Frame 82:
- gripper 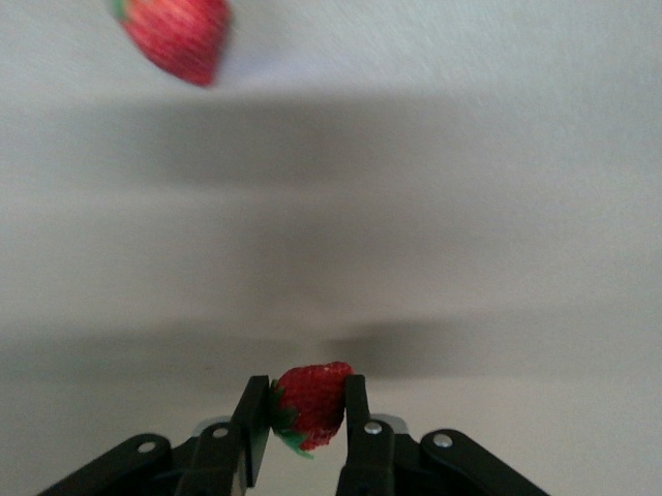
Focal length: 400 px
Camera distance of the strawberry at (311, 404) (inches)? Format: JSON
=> {"answer_in": 5.6}
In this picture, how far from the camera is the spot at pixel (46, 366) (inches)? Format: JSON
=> {"answer_in": 7.8}
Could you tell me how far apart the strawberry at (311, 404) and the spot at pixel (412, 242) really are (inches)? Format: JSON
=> {"answer_in": 2.8}
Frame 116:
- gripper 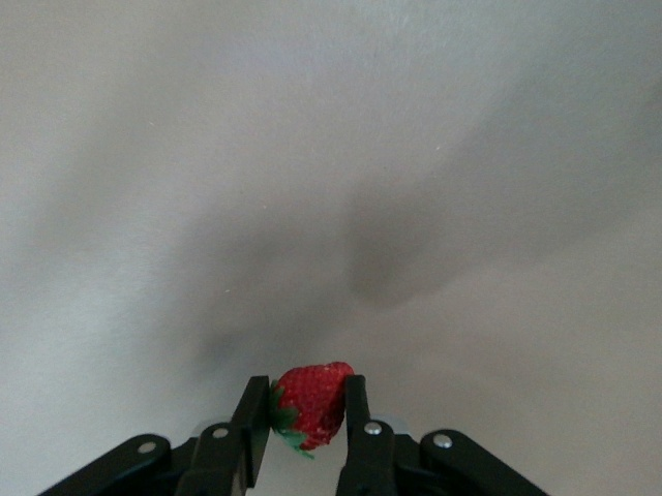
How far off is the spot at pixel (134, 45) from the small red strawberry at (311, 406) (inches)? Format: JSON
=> {"answer_in": 7.3}
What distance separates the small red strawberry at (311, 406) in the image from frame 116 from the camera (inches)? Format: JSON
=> {"answer_in": 5.6}
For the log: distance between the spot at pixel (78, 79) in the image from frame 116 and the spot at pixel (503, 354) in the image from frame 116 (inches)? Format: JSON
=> {"answer_in": 10.8}
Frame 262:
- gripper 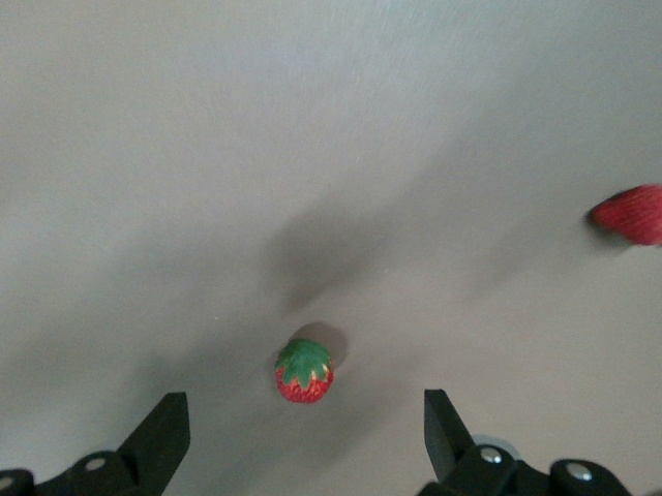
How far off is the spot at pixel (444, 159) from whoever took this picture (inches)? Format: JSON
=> {"answer_in": 7.9}
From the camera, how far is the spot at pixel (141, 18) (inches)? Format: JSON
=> {"answer_in": 7.1}
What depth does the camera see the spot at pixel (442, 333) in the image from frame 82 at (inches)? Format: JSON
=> {"answer_in": 6.9}
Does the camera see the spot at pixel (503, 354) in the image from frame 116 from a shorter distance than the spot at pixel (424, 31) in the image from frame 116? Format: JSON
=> {"answer": false}
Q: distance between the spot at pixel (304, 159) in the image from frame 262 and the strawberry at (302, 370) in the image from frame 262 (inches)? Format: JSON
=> {"answer_in": 4.2}
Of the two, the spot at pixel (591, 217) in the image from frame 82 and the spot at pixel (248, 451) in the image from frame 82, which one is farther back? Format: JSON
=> {"answer": "spot at pixel (591, 217) in the image from frame 82"}
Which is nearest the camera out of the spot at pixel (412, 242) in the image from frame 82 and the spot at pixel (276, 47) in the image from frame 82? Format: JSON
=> {"answer": "spot at pixel (276, 47) in the image from frame 82"}
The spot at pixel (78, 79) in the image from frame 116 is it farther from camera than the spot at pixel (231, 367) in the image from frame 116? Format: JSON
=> {"answer": false}
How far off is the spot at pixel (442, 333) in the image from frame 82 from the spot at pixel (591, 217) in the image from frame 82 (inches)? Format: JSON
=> {"answer_in": 2.9}
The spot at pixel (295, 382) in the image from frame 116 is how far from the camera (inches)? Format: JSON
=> {"answer_in": 5.9}
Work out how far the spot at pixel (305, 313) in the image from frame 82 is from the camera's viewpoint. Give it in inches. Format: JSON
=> {"answer_in": 7.0}
